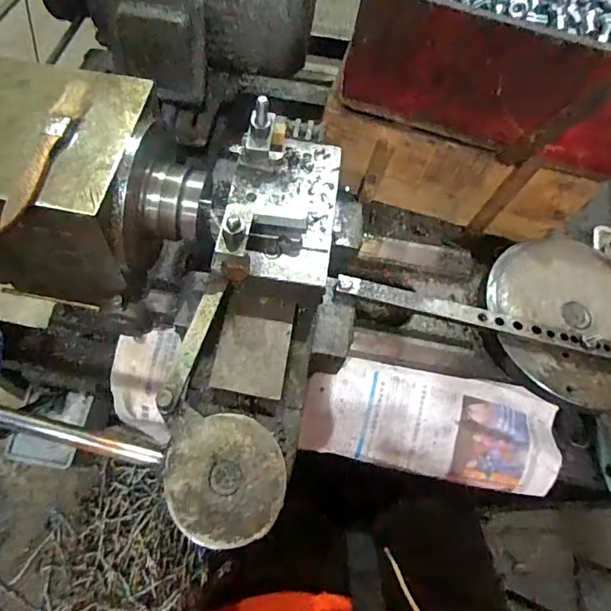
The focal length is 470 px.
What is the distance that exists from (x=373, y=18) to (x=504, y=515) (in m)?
1.235

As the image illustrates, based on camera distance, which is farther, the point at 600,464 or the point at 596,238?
the point at 596,238

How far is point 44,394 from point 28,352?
0.059 m

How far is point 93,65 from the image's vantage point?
84.1cm

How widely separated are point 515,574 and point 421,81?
1.205m

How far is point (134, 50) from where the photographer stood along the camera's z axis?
54.7 cm

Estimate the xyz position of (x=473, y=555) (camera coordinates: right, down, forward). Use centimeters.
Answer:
(20.1, 30.1, 64.1)

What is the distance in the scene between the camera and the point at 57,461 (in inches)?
24.01

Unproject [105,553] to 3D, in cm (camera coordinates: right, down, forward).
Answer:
(-45.4, 55.4, 109.5)

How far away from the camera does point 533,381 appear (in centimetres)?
51.9

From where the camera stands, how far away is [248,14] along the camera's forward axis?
1.825 ft

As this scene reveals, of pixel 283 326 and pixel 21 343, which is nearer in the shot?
pixel 283 326

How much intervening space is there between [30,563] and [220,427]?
1.031 meters

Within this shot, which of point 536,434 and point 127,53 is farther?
point 536,434

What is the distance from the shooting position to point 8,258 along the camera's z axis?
1.442 feet

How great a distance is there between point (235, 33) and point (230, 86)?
0.117 meters

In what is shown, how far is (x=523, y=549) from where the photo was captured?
1.282 meters

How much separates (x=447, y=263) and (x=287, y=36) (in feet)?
1.170

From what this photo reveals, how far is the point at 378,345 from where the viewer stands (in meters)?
0.527

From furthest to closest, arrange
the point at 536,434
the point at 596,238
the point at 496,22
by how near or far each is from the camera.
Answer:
the point at 596,238, the point at 536,434, the point at 496,22

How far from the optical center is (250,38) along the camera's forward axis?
58.7 centimetres

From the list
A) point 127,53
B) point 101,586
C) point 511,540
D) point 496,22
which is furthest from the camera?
point 511,540

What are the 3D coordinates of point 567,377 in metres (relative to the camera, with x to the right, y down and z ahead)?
(0.260, 0.069, 0.515)
